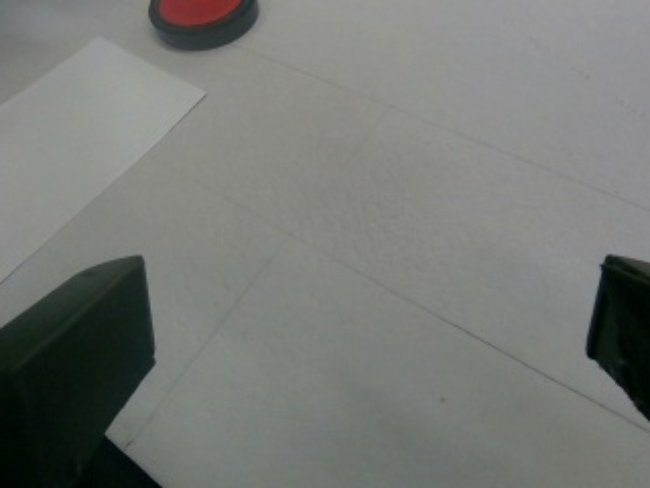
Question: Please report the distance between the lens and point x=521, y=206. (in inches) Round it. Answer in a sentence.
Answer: Along the camera's viewing axis, point x=521, y=206 is 8 inches out.

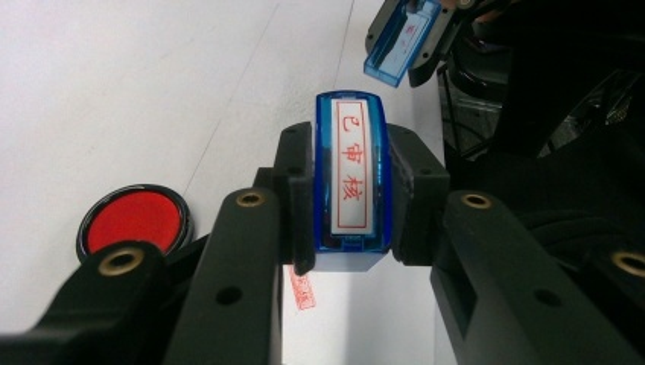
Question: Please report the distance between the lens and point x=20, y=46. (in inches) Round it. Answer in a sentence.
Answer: Along the camera's viewing axis, point x=20, y=46 is 13 inches out.

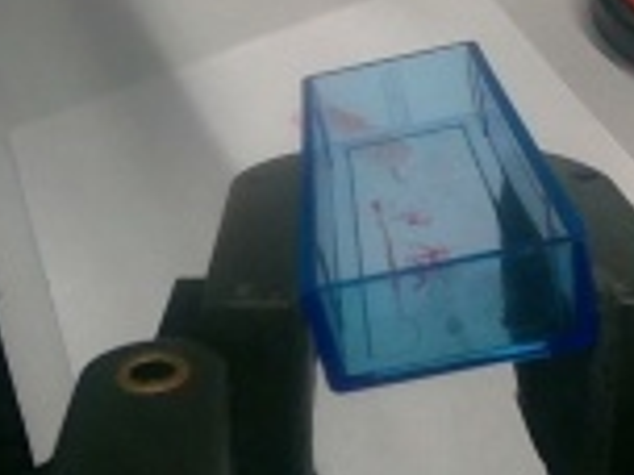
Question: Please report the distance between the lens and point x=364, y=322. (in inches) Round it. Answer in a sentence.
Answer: Along the camera's viewing axis, point x=364, y=322 is 3 inches out.

